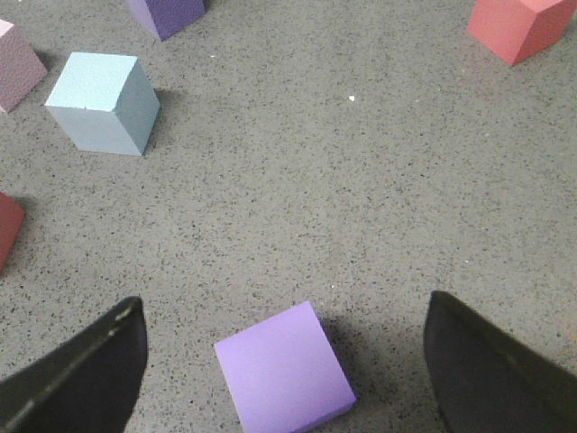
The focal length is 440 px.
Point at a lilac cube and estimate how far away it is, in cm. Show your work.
Location: (284, 370)
Opposite edges: (232, 400), (333, 353)
Apparent size = sqrt((333 - 232)^2 + (400 - 353)^2) = 111 px
Physical size ≈ 6.0 cm
Depth = focal length * physical size / apparent size = 440 * 6.0 / 111 = 23.8 cm
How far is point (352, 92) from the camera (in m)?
0.419
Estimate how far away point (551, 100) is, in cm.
39.9
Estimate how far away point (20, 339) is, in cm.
32.6
